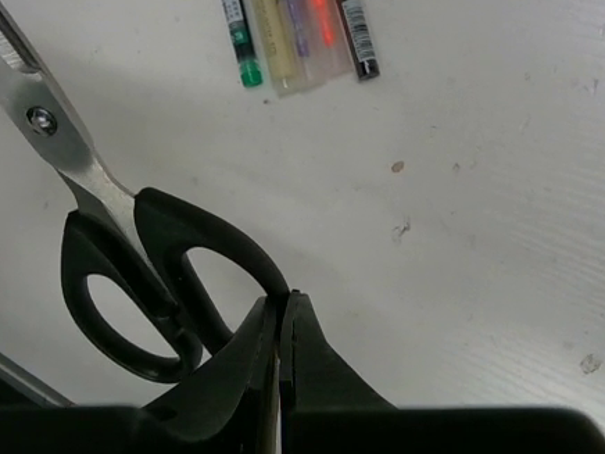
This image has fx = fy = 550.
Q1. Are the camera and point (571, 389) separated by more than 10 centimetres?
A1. yes

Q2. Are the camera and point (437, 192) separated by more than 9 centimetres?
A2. yes

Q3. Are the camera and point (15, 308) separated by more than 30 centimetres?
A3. yes

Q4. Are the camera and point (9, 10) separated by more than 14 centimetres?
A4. yes

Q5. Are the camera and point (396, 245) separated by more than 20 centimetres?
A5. yes

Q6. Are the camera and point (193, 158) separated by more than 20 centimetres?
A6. yes

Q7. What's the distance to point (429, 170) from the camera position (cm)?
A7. The distance between the lens and point (429, 170) is 22.8 centimetres.

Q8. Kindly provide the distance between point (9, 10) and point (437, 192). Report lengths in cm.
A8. As the crow flies, point (9, 10) to point (437, 192) is 27.5 centimetres.

